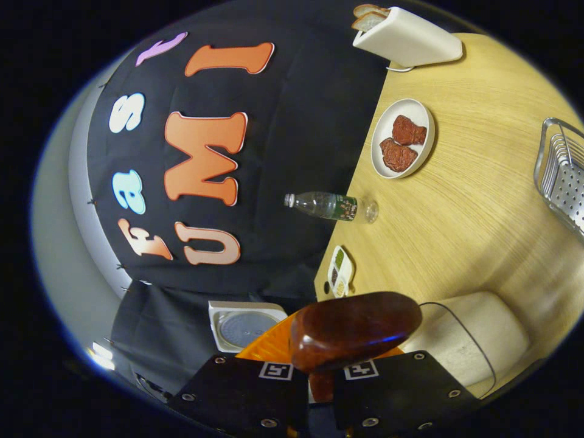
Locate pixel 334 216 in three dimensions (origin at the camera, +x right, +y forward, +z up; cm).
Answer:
(9.8, 44.3, 0.7)

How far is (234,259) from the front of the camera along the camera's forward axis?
3.131 feet

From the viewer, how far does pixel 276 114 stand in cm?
55.0

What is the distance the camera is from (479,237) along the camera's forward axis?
16.5 cm

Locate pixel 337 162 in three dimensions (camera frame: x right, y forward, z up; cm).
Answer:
(15.9, 65.5, 22.8)

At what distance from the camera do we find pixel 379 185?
1.500 feet

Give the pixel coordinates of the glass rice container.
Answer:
(467, 344)

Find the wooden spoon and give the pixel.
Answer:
[354,329]

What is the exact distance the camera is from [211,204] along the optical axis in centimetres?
75.1

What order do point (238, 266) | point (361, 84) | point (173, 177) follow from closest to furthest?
point (361, 84)
point (173, 177)
point (238, 266)

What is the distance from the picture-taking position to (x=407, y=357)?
6.0 centimetres

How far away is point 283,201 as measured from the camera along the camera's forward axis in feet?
2.484

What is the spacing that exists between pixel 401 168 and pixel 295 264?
0.812 metres

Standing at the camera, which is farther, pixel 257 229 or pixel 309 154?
pixel 257 229

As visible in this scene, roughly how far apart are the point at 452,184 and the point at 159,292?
1.599m

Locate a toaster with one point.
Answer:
(407, 39)

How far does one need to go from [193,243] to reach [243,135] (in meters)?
0.622

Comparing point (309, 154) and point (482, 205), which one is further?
point (309, 154)

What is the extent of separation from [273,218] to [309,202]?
39.3 centimetres

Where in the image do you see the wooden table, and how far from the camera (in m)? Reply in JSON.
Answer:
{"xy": [473, 225], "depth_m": 0.178}

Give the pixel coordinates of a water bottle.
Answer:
[330, 207]

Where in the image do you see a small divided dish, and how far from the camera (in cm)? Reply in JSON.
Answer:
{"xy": [338, 271], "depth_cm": 62.6}

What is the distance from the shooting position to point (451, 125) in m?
0.207
